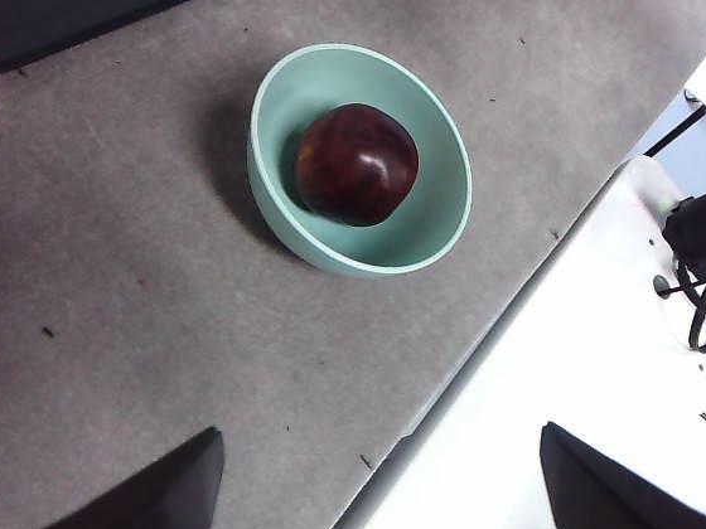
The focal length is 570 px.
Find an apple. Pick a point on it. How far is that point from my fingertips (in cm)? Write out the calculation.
Where the fingertips would meet: pixel (388, 440), depth ≈ 12.3 cm
Apple: pixel (356, 158), depth ≈ 27.5 cm
Ahead = object depth - fingertip depth = 27.5 - 12.3 = 15.2 cm
Right of the fingertips ≈ -1.4 cm
Down from the fingertips ≈ -10.0 cm
Distance = sqrt(ahead^2 + right^2 + down^2) = sqrt(15.2^2 + (-1.4)^2 + (-10.0)^2) = 18.2 cm
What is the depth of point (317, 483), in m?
0.282
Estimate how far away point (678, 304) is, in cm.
46.0
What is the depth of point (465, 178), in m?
0.308
